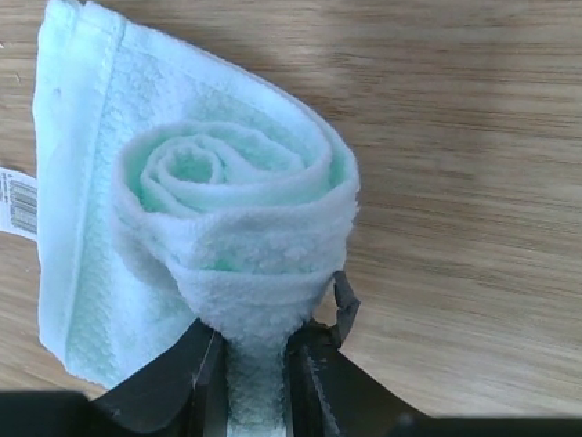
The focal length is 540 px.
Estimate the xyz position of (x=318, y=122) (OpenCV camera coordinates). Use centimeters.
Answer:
(0.6, -2.2, 13.0)

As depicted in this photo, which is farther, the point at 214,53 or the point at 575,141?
the point at 214,53

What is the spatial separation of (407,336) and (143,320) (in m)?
0.079

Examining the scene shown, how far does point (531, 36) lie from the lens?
113mm

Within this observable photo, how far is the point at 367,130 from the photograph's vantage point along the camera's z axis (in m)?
0.136

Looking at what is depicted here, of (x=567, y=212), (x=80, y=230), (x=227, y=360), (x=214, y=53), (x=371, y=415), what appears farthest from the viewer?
(x=80, y=230)

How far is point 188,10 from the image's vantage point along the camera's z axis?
0.143m

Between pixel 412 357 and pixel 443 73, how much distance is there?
8.0 cm

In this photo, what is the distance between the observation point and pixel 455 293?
0.143 metres

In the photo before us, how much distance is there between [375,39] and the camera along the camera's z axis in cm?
12.6

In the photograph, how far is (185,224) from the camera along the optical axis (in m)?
0.108

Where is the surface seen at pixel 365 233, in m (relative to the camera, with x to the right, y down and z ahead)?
(0.020, 0.004, 0.147)

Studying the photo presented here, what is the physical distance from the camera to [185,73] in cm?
14.2

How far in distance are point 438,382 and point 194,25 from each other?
0.121 m

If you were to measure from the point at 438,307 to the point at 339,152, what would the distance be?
0.176 ft

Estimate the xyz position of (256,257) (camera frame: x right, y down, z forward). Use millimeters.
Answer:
(-7, 8, 110)

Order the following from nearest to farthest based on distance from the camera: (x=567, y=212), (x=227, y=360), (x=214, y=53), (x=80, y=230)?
(x=227, y=360) < (x=567, y=212) < (x=214, y=53) < (x=80, y=230)

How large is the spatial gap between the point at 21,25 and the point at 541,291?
0.170 meters

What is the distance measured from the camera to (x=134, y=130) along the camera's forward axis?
0.497 ft

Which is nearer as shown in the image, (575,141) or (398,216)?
(575,141)

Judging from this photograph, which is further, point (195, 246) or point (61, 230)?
point (61, 230)

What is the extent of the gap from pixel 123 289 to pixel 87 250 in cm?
1.8

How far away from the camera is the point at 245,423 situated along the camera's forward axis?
0.430ft
